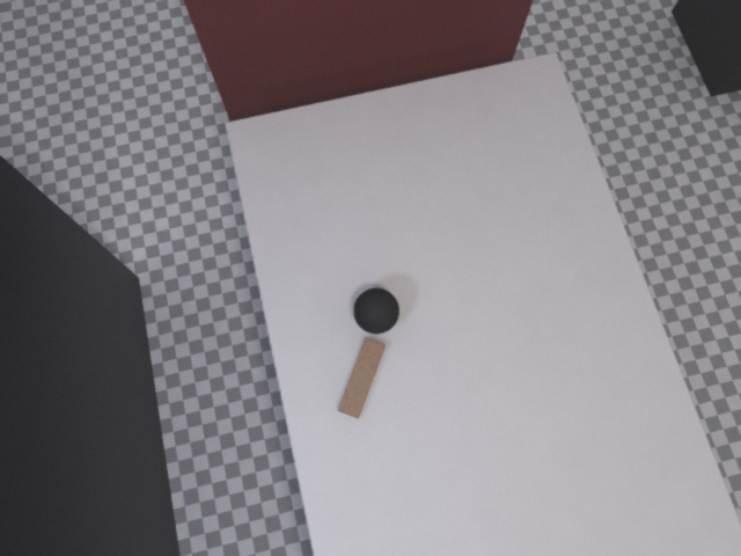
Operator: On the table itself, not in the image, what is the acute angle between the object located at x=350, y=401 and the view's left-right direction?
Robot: approximately 69 degrees
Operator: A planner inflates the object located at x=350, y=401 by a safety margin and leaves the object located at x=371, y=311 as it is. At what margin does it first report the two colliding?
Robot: approximately 1 cm
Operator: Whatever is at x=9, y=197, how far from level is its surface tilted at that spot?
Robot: approximately 90 degrees
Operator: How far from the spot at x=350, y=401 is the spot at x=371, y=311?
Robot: approximately 13 cm
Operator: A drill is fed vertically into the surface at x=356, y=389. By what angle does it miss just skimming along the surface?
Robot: approximately 90 degrees
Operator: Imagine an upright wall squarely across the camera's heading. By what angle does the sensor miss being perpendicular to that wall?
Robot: approximately 17 degrees
